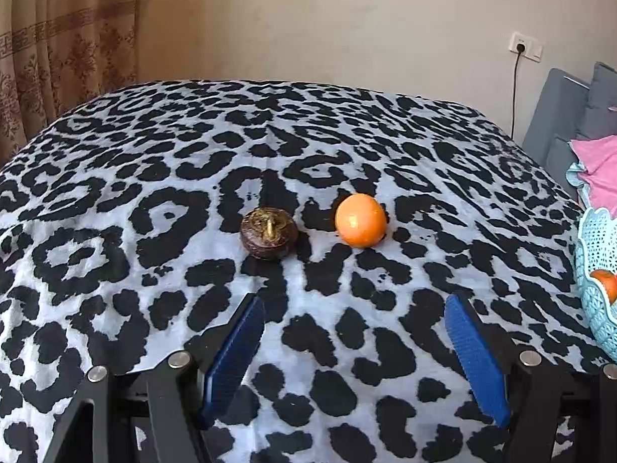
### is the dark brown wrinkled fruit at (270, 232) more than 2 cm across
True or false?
True.

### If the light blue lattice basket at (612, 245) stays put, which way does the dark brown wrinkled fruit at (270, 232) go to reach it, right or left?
Right.

